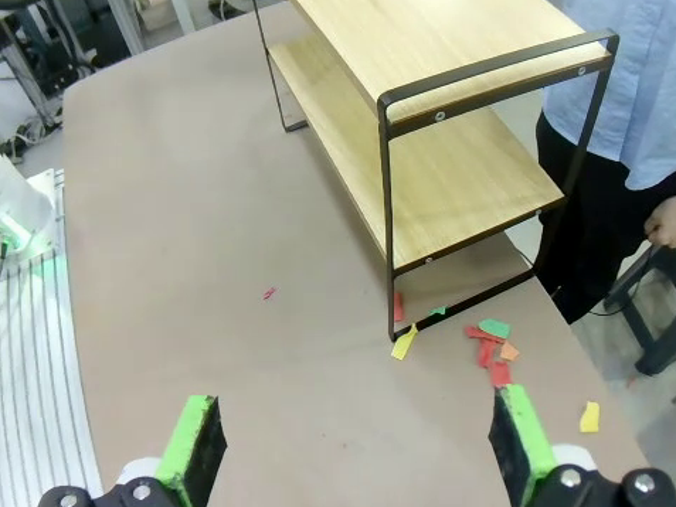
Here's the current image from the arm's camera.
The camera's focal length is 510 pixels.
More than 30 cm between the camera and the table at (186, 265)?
yes
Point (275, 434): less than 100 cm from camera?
yes
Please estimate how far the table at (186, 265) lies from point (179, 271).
1.3 cm
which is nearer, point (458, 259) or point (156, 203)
point (458, 259)
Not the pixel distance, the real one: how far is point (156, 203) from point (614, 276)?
88.8 cm
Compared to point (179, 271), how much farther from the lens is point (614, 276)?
27.3 cm
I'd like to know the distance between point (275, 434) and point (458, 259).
31.4 cm
